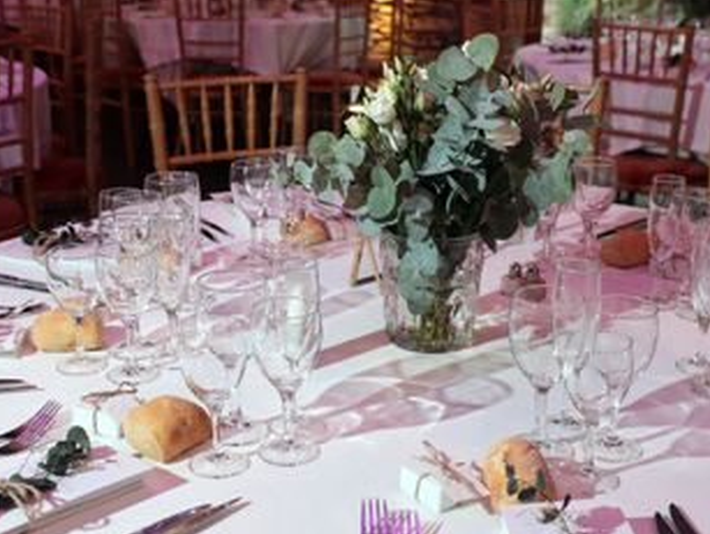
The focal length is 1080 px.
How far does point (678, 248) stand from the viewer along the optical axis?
182 centimetres

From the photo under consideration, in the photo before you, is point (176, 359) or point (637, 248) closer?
point (176, 359)

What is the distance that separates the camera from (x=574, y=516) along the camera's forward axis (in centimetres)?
116

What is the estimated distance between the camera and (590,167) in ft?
7.22

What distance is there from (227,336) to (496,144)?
44 cm

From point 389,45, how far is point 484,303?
252 inches

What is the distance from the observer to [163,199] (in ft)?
6.49

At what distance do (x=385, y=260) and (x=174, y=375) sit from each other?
0.34m

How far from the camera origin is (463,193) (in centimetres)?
148

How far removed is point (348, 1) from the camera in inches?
276

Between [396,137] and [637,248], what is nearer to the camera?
[396,137]

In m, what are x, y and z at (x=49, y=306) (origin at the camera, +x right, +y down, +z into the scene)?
(-0.49, 0.06, 1.74)

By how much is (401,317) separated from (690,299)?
18.9 inches

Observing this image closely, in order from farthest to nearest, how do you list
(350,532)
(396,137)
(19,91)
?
(19,91) > (396,137) > (350,532)

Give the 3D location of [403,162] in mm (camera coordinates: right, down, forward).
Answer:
(68, -144, 1487)

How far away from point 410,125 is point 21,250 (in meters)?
0.86

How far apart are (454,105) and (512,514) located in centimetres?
57

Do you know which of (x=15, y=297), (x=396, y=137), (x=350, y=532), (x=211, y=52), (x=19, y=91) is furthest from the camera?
(x=211, y=52)

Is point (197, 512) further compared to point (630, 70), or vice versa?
point (630, 70)

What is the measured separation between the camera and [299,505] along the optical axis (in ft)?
3.87

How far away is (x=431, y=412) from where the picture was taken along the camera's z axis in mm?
1402

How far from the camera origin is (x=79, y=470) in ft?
4.06

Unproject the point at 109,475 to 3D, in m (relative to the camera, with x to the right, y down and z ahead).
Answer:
(-0.28, 0.24, 1.23)
